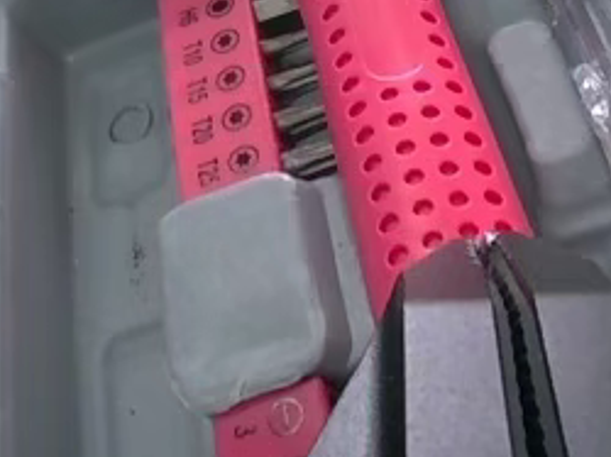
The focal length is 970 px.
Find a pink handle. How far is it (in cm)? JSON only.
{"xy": [421, 162], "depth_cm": 12.7}
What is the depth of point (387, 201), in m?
0.126
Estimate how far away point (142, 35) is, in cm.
17.2
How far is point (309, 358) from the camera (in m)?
0.122
